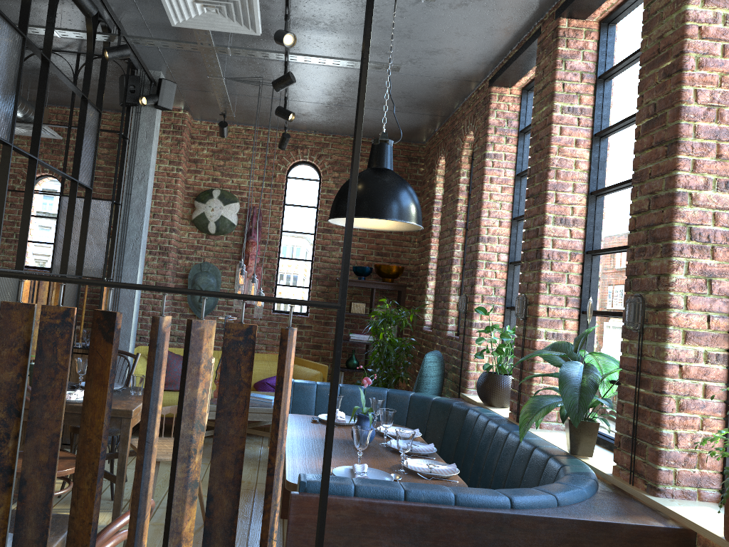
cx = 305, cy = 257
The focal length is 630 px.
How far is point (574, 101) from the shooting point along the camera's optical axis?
366cm

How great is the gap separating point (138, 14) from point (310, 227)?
132 inches

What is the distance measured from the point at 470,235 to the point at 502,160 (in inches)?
24.8

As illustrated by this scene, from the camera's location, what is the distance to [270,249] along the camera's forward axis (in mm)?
7094

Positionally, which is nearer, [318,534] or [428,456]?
[318,534]

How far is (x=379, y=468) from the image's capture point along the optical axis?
297 cm

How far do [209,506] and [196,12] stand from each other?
2.86 meters

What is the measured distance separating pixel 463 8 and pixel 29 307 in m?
3.58

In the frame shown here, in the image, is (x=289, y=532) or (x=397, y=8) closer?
(x=289, y=532)

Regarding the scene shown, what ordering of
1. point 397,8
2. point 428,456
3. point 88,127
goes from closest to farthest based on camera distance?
point 428,456 < point 397,8 < point 88,127

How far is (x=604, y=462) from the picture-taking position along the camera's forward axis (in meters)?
2.83

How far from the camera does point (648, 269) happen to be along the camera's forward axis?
2.51m

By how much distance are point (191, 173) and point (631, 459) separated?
5.59 meters

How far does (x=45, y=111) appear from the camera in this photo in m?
6.56

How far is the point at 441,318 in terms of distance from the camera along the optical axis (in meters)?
5.68

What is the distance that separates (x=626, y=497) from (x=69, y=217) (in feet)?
12.1

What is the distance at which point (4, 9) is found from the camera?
15.2ft

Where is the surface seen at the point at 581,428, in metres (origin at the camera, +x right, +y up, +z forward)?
(1.27, -0.78, 2.88)

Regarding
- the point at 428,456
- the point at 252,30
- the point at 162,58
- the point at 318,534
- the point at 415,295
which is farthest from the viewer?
the point at 415,295

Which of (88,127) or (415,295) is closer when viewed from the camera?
(88,127)

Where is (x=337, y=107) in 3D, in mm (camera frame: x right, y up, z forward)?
(314, 1482, 6196)

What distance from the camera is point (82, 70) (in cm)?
584

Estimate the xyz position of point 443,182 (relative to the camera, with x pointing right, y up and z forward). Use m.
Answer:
(1.44, 0.78, 6.53)
